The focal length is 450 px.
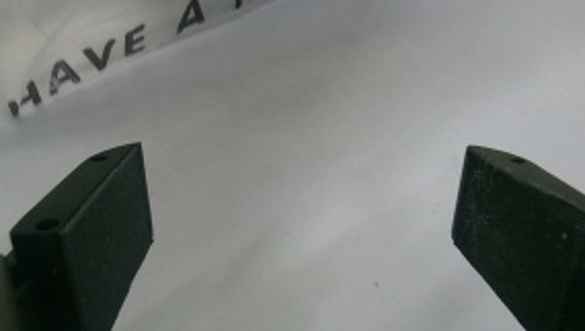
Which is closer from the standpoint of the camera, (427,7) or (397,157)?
(397,157)

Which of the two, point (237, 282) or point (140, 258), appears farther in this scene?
point (237, 282)

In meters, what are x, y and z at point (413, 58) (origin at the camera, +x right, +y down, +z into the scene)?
(0.050, -0.044, 0.190)

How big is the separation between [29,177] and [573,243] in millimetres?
152

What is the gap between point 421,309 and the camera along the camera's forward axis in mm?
131

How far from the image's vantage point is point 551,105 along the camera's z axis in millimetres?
180

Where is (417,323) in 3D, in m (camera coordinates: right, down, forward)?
(0.036, 0.046, 0.129)

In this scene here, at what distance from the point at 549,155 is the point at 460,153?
33mm

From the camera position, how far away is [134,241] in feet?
0.318

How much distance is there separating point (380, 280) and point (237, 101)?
83 millimetres

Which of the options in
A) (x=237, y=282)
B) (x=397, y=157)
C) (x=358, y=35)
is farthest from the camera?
(x=358, y=35)

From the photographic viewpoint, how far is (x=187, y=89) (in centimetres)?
17.1

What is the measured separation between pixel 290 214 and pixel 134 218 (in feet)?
0.192

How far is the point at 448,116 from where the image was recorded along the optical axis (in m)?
0.174

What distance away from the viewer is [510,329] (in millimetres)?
130

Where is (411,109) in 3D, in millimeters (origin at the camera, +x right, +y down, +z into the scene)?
(45, -21, 174)

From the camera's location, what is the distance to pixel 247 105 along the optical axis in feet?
0.554

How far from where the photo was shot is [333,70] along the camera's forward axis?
182 millimetres

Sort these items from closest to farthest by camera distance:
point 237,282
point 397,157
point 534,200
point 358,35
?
point 534,200 < point 237,282 < point 397,157 < point 358,35

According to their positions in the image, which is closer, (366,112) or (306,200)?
(306,200)

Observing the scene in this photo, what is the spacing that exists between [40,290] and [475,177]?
0.297 feet

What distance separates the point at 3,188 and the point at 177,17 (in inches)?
3.46

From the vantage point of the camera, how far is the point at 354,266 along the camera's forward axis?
0.137 m
